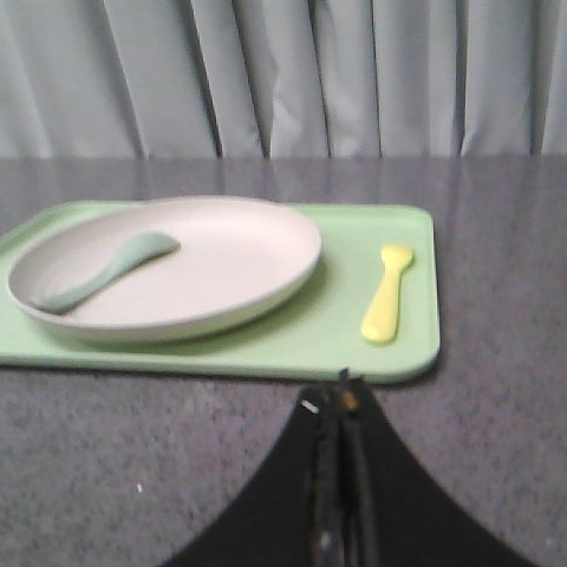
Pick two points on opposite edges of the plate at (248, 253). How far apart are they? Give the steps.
Actual size ≈ 21.6 cm
Edge pixels: (8, 288), (319, 251)
Size in the image = √((319 − 8)² + (288 − 251)²) = 313 px
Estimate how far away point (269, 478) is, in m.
0.08
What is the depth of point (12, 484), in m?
0.28
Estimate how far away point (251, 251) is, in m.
0.49
